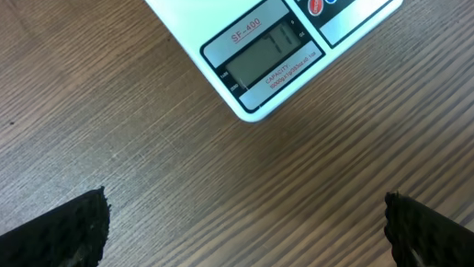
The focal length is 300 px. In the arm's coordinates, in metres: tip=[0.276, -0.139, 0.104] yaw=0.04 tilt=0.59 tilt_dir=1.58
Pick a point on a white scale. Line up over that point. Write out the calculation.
White scale: at (263, 29)
Spot straight below the gripper: (250, 172)
Gap right in the image ≈ 0.008 m
Gap up in the image ≈ 0.097 m
Image right, in the arm's axes = (cos(yaw), sin(yaw)) = (cos(0.04), sin(0.04)) = (0.999, 0.040)
Image up, in the arm's axes = (-sin(yaw), cos(yaw)) = (-0.040, 0.999)
Move = gap right × image right + gap up × image up = 0.008 × (0.999, 0.040) + 0.097 × (-0.040, 0.999) = (0.004, 0.097) m
Target = tip + move = (0.276, -0.139) + (0.004, 0.097) = (0.280, -0.042) m
Distance to move = √(0.004² + 0.097²) = 0.097 m
Lined up before moving (within 0.02 m)? 0.097 ≥ 0.02, so no
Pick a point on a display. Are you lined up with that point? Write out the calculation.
Display: at (263, 56)
Spot straight below the gripper: (250, 172)
Gap right in the image ≈ 0.008 m
Gap up in the image ≈ 0.079 m
Image right, in the arm's axes = (cos(yaw), sin(yaw)) = (cos(0.04), sin(0.04)) = (0.999, 0.040)
Image up, in the arm's axes = (-sin(yaw), cos(yaw)) = (-0.040, 0.999)
Move = gap right × image right + gap up × image up = 0.008 × (0.999, 0.040) + 0.079 × (-0.040, 0.999) = (0.005, 0.079) m
Target = tip + move = (0.276, -0.139) + (0.005, 0.079) = (0.281, -0.060) m
Distance to move = √(0.005² + 0.079²) = 0.079 m
Lined up (within 0.02 m)? 0.079 ≥ 0.02, so no
